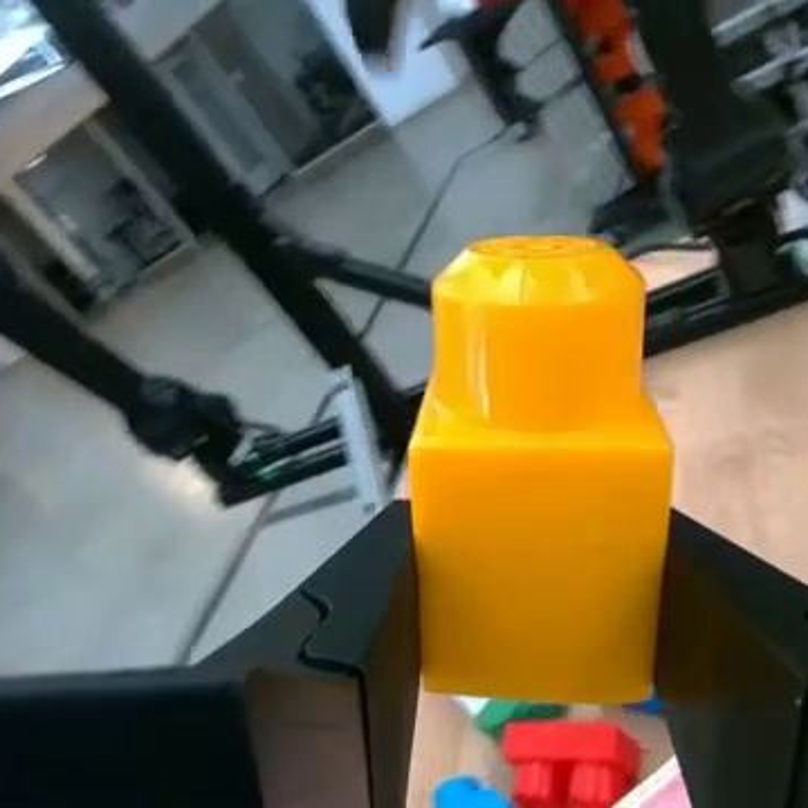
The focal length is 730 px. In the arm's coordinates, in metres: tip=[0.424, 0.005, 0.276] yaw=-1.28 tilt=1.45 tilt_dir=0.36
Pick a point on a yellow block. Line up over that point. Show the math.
Yellow block: pixel (539, 458)
Where the gripper would land: (533, 531)
Gap right in the picture ≈ 0.010 m
Gap up in the picture ≈ -0.015 m (measured in the arm's xy plane; from this camera angle, the point appears above the landing spot)
Picture right, in the arm's axes = (cos(yaw), sin(yaw)) = (cos(-1.28), sin(-1.28)) = (0.287, -0.958)
Picture up, in the arm's axes = (-sin(yaw), cos(yaw)) = (0.958, 0.287)
Move = gap right * picture right + gap up * picture up = 0.010 * (0.287, -0.958) + (-0.015) * (0.958, 0.287) = (-0.011, -0.014) m
New position = tip + move = (0.424, 0.005) + (-0.011, -0.014) = (0.413, -0.009) m
Distance to move = sqrt((-0.011)^2 + (-0.014)^2) = 0.018 m
Lined up before the move (within 0.02 m)? 0.018 < 0.02, so yes
